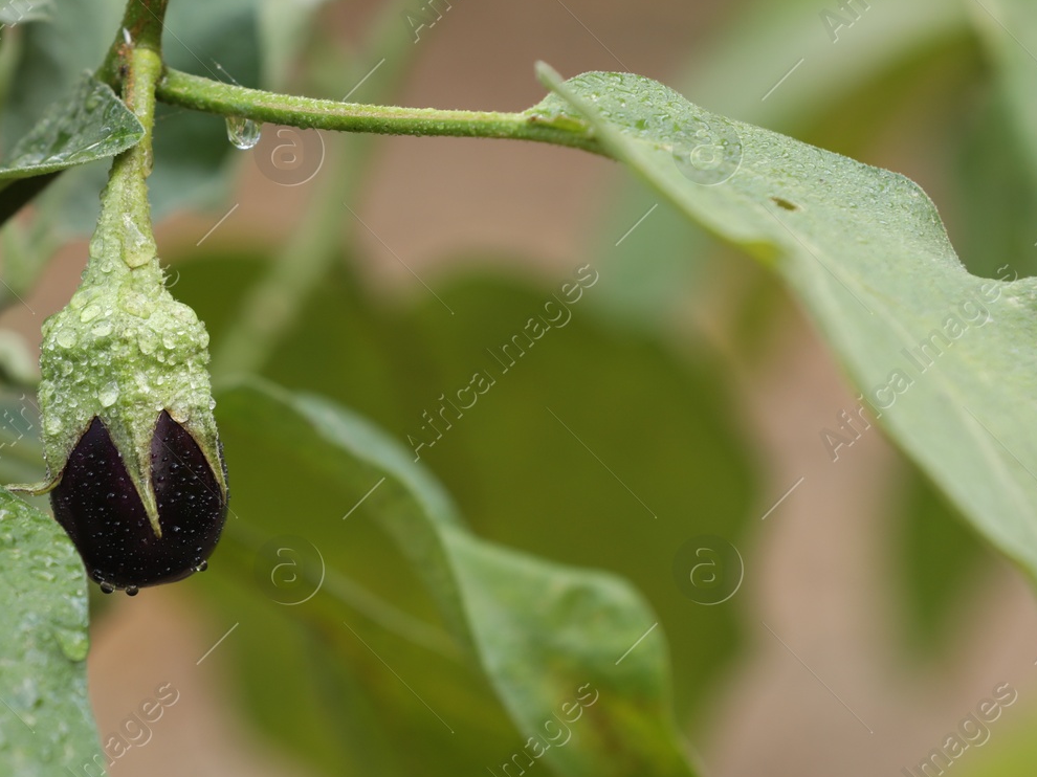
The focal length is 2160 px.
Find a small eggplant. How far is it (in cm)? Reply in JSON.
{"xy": [130, 413], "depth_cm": 26.7}
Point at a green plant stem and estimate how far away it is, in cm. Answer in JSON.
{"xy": [365, 114], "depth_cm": 26.9}
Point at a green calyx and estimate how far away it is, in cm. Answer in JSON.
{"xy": [127, 337], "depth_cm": 26.7}
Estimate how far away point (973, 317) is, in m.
0.260
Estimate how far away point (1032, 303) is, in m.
0.266
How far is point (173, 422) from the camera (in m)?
0.270
